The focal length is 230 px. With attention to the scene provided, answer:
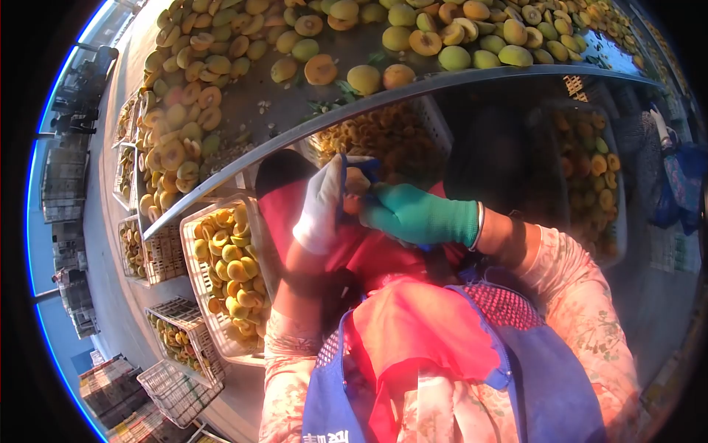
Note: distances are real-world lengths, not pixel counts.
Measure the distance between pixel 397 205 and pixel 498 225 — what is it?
0.124 m

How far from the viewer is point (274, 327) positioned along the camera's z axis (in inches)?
11.50

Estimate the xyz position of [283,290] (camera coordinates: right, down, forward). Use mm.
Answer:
(-129, 98, 304)

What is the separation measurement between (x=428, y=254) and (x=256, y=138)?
1.241ft

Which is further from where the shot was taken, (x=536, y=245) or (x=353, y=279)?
(x=353, y=279)

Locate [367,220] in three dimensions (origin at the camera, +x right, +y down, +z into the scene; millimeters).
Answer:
(-5, -4, 282)

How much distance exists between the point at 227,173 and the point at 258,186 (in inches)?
2.96

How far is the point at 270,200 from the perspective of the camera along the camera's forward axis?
37.5 cm

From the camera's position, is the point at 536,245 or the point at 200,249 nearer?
the point at 536,245

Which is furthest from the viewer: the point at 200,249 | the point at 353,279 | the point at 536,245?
the point at 200,249

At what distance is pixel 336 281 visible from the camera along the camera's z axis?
12.42 inches

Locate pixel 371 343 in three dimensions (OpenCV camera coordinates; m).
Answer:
(0.000, 0.115, 0.197)

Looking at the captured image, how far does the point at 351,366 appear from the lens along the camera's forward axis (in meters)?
0.191

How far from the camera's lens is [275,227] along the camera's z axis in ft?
1.278

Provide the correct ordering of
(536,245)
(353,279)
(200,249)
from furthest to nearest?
(200,249)
(353,279)
(536,245)

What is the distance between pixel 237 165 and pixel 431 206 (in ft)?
1.089

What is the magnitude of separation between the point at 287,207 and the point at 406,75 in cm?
30.3

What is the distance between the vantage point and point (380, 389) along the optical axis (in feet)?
0.459

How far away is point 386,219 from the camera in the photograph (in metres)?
0.267

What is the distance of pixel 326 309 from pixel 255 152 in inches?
11.07

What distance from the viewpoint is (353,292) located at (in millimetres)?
324

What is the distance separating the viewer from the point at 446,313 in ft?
0.625
